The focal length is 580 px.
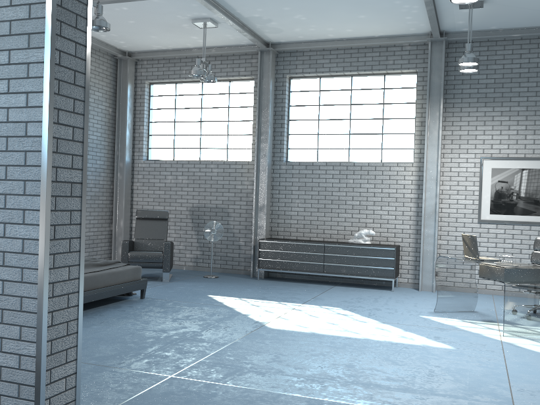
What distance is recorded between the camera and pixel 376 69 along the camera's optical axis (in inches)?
377

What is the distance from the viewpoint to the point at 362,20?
8544mm

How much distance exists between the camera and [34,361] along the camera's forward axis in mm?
2833

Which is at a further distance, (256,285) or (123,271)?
(256,285)

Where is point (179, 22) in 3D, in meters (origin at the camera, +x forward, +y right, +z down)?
(8.96, -1.38, -2.75)

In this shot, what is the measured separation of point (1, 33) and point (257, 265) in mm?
7094

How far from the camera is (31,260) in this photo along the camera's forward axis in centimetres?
284

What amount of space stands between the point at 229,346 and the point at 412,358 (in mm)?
1599

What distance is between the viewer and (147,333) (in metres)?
5.61

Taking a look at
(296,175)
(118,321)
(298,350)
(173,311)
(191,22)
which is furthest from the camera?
(296,175)

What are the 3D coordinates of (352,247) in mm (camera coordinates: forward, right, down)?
(9163, 1291, 708)

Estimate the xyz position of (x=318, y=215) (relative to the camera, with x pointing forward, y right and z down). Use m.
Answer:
(9.89, 0.82, 0.22)

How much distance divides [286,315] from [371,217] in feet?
11.1

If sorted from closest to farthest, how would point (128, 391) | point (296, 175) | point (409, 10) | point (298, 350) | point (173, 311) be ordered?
point (128, 391), point (298, 350), point (173, 311), point (409, 10), point (296, 175)

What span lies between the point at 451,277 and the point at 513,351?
2.00 meters

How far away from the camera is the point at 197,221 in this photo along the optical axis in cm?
1064

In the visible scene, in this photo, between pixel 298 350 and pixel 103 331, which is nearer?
pixel 298 350

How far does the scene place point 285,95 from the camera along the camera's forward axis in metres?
10.1

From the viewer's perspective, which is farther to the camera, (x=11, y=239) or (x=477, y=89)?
(x=477, y=89)

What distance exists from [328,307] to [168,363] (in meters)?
3.16

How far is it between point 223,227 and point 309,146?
2106mm

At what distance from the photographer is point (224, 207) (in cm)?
1046

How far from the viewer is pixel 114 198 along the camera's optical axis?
10878mm
